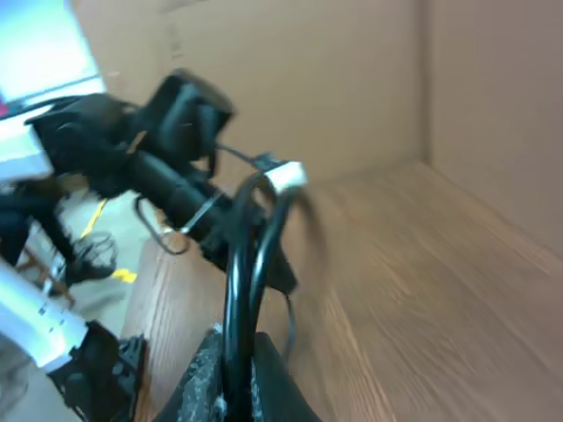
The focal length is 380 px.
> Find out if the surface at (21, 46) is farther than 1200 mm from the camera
yes
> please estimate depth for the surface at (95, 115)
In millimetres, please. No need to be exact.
In this image, the depth of the surface at (95, 115) is roughly 320 mm.
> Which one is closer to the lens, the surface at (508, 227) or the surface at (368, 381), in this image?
Of the surface at (508, 227) and the surface at (368, 381), the shallower in depth is the surface at (368, 381).
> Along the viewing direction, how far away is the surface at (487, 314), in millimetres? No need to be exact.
The picture puts the surface at (487, 314) at a depth of 611 mm.
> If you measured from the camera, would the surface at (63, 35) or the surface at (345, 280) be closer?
In this photo, of the surface at (63, 35) and the surface at (345, 280), the one closer to the camera is the surface at (345, 280).
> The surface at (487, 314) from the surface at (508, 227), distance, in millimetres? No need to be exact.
The surface at (508, 227) lies at a distance from the surface at (487, 314) of about 244 mm.
